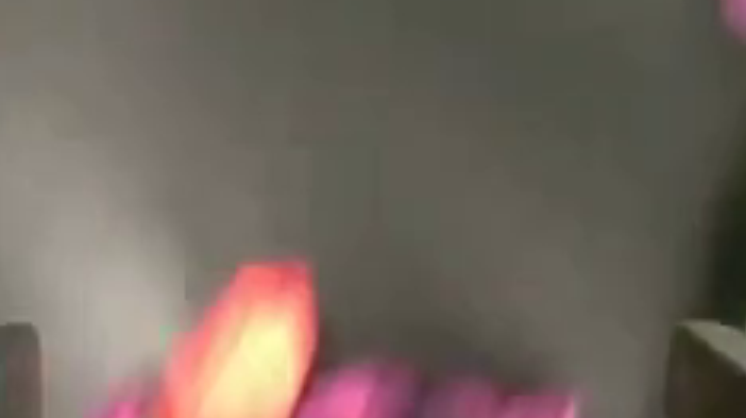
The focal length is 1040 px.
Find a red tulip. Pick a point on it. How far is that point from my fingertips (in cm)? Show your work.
Where the fingertips would meet: at (381, 375), depth ≈ 10.9 cm
Red tulip: at (240, 358), depth ≈ 27.7 cm
Forward = object depth - fingertip depth = 27.7 - 10.9 = 16.8 cm
Right of the fingertips ≈ -2.1 cm
Down from the fingertips ≈ 2.4 cm
Distance = √(forward² + right² + down²) = √(16.8² + (-2.1)² + 2.4²) = 17.1 cm
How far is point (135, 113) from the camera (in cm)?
30.5
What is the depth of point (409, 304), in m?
0.29
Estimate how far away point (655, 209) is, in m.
0.29
